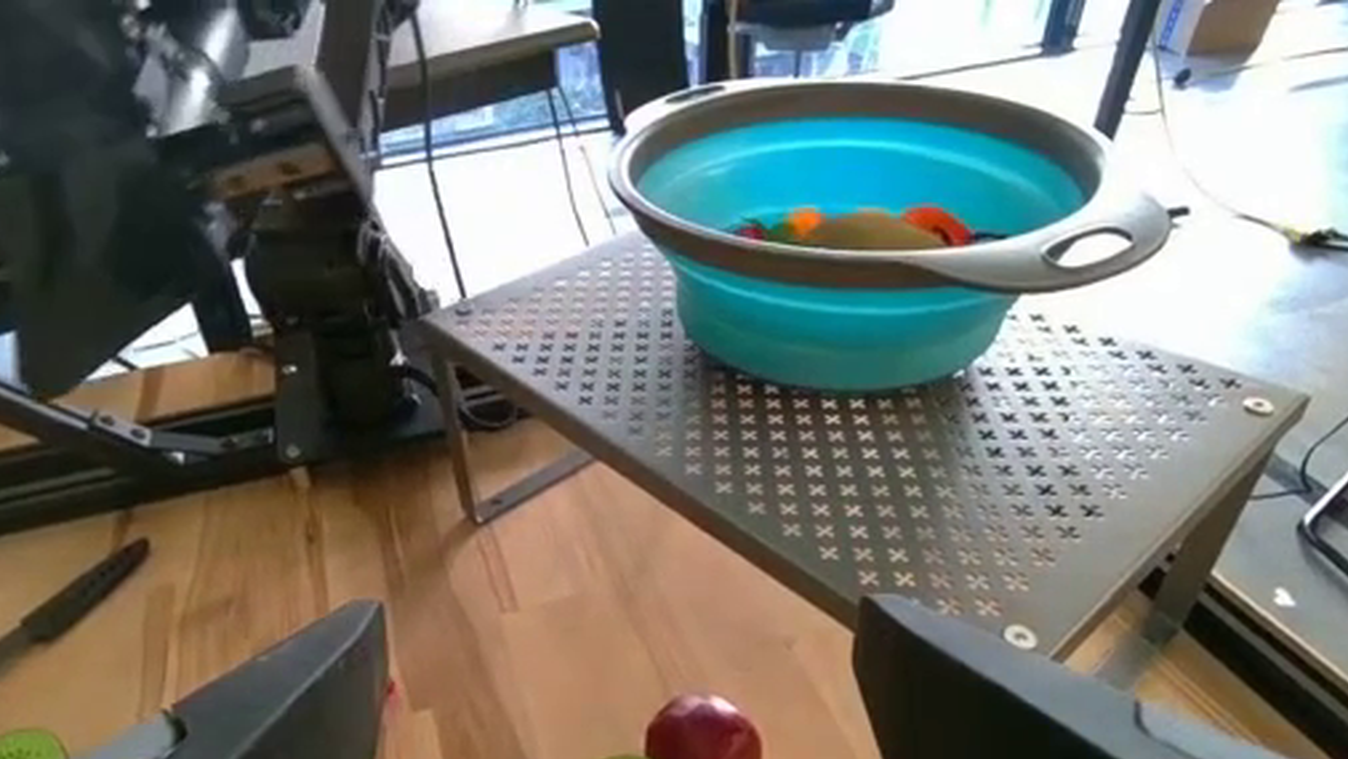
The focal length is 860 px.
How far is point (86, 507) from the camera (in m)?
0.55
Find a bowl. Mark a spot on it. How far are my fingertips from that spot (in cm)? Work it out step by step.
Where the fingertips would meet: at (638, 624), depth ~ 10.9 cm
Bowl: at (755, 147), depth ~ 43.0 cm
Forward = object depth - fingertip depth = 43.0 - 10.9 = 32.1 cm
Right of the fingertips ~ 9.0 cm
Down from the fingertips ~ -18.3 cm
Distance = sqrt(forward**2 + right**2 + down**2) = sqrt(32.1**2 + 9.0**2 + (-18.3)**2) = 38.0 cm
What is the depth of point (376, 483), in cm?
55.9
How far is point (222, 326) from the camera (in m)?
0.76
